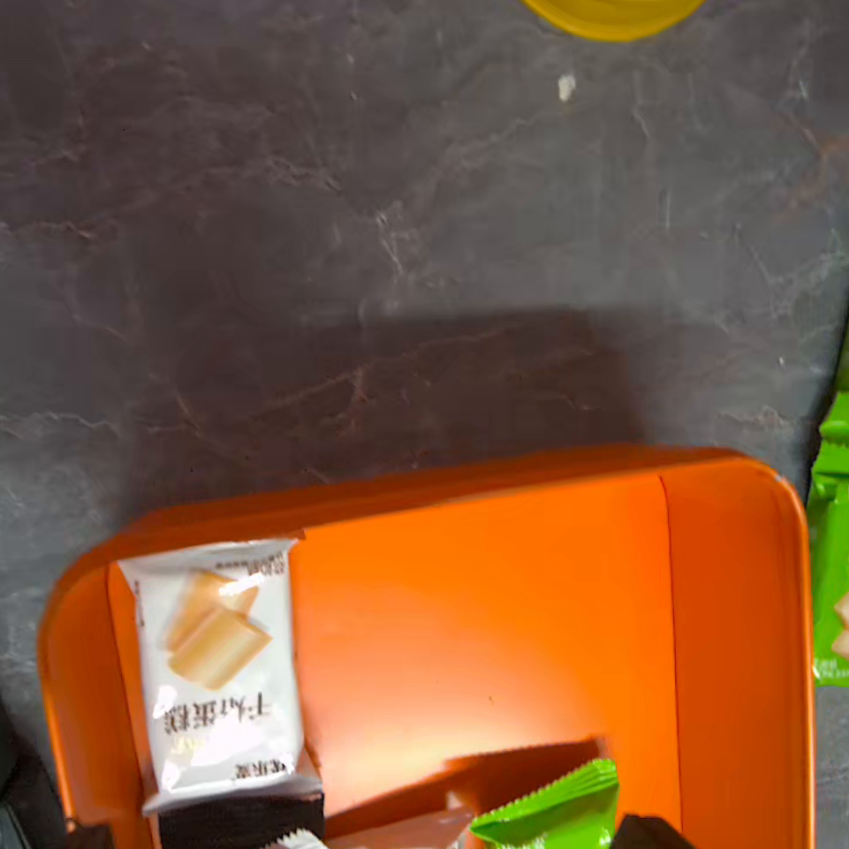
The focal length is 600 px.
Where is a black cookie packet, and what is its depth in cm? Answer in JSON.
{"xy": [242, 827], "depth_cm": 18.6}
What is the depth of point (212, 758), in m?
0.175
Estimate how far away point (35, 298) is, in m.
0.170
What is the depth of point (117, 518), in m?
0.181
